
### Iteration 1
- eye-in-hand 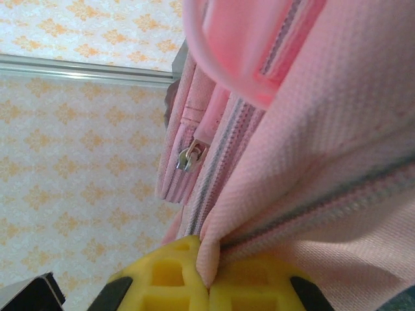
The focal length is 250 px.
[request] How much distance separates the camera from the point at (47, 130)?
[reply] 64.5 centimeters
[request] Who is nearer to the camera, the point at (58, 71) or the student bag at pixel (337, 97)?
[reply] The student bag at pixel (337, 97)
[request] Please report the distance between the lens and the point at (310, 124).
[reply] 6.2 centimeters
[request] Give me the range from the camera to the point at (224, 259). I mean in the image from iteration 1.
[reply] 7.7 centimeters
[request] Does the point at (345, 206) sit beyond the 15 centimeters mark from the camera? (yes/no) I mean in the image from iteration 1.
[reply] No

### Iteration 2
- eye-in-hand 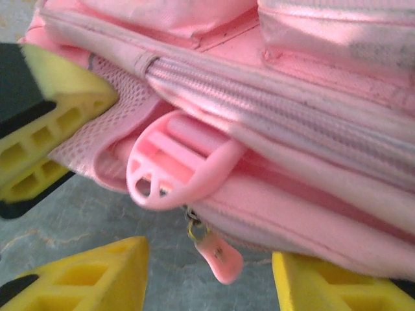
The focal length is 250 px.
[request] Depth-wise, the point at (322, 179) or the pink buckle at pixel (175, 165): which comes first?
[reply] The point at (322, 179)
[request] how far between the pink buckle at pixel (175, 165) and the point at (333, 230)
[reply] 5.0 centimeters
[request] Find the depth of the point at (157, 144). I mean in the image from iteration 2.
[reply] 8.8 centimeters
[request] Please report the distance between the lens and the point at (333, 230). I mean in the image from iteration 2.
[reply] 6.4 centimeters

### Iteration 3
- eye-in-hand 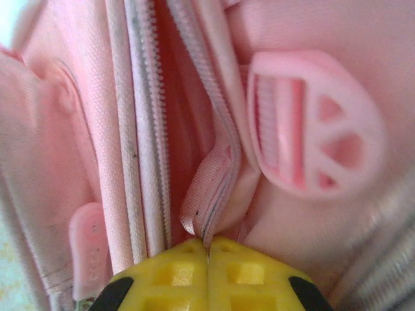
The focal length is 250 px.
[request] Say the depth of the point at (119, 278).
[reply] 6.6 centimeters
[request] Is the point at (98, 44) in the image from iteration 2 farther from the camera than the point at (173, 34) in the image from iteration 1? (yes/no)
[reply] No
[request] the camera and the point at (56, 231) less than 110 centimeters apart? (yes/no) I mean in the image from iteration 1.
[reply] Yes
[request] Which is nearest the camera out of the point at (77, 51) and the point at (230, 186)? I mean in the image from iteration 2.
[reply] The point at (230, 186)
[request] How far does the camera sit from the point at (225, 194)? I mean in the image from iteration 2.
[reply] 7.9 centimeters
